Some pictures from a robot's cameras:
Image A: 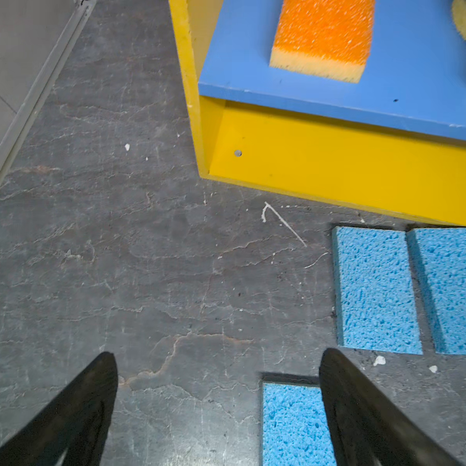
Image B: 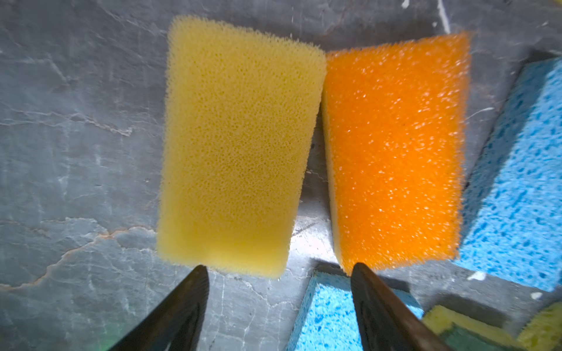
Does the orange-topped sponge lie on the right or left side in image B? right
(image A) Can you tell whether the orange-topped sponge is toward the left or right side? right
